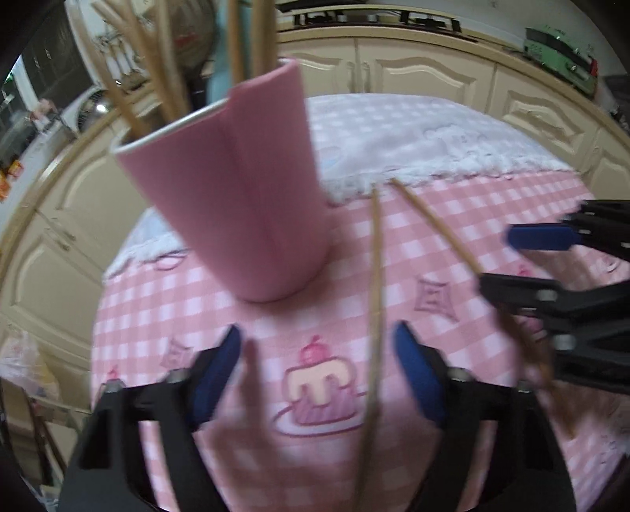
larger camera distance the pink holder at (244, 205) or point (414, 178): point (414, 178)
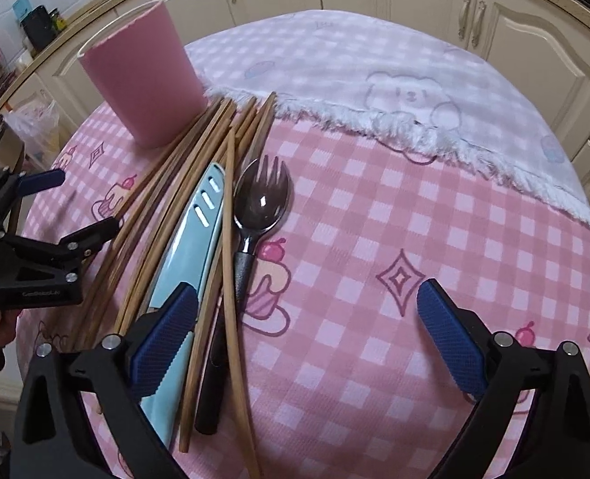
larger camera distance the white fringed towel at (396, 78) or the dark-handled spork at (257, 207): the white fringed towel
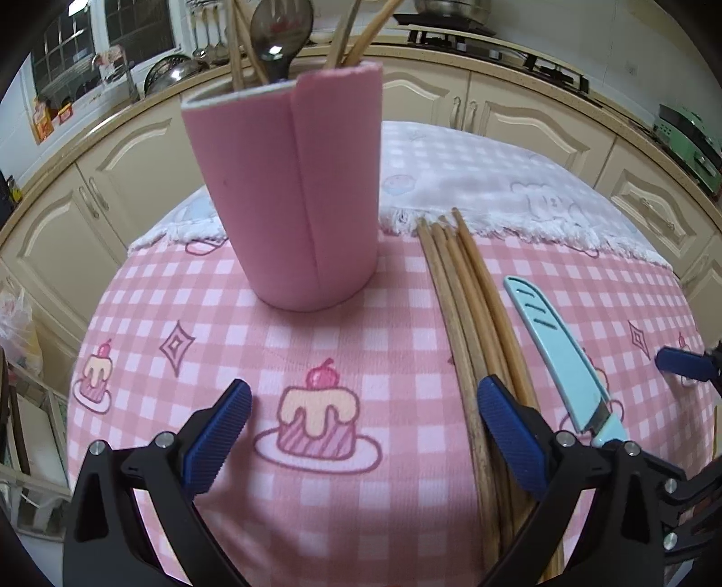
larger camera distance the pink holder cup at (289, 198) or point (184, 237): point (184, 237)
